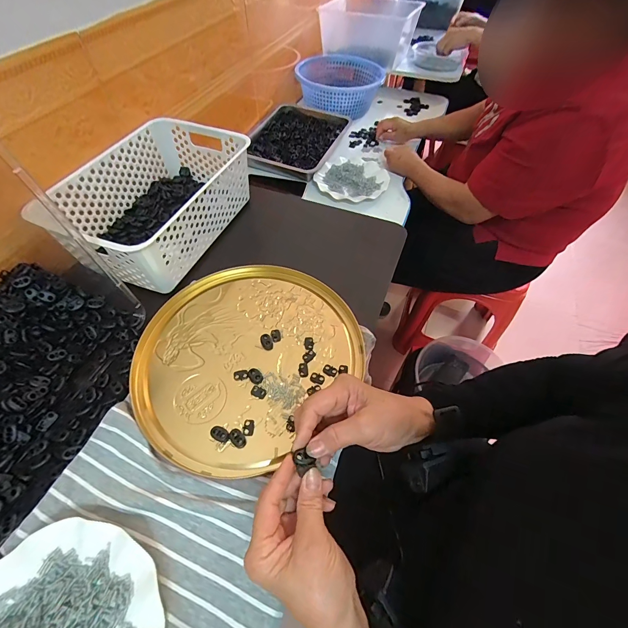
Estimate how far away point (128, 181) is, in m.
0.486
